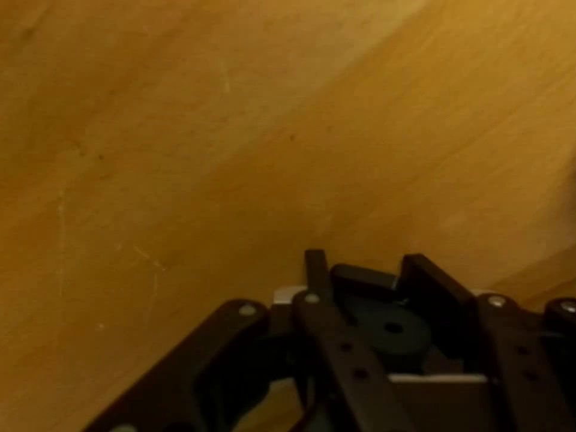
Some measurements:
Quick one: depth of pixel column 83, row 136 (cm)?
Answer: 16.6 cm
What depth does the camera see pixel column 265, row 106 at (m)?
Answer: 0.151 m
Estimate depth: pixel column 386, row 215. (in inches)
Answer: 6.3 in
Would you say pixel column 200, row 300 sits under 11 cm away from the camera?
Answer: no
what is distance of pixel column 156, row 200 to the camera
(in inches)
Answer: 6.8 in
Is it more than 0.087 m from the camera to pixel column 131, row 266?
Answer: yes
